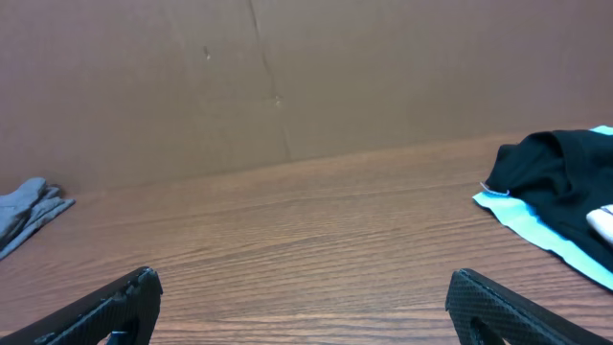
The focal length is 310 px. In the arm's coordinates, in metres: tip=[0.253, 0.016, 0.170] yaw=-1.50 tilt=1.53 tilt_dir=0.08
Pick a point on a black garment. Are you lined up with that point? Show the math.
Black garment: at (552, 169)
Spot straight below the gripper: below the picture
Error right in the picture ≈ 0.273 m
Error up in the picture ≈ 0.262 m
Picture right, in the arm's axes = (cos(yaw), sin(yaw)) = (cos(-1.50), sin(-1.50)) = (0.071, -0.997)
Picture up, in the arm's axes = (-sin(yaw), cos(yaw)) = (0.997, 0.071)
Move = error right · picture right + error up · picture up = 0.273 · (0.071, -0.997) + 0.262 · (0.997, 0.071) = (0.281, -0.254) m
Goal = tip + move = (0.253, 0.016) + (0.281, -0.254) = (0.534, -0.238) m
Length of the move = √(0.281² + (-0.254)²) = 0.379 m
Lined up (within 0.02 m)? 0.379 ≥ 0.02, so no
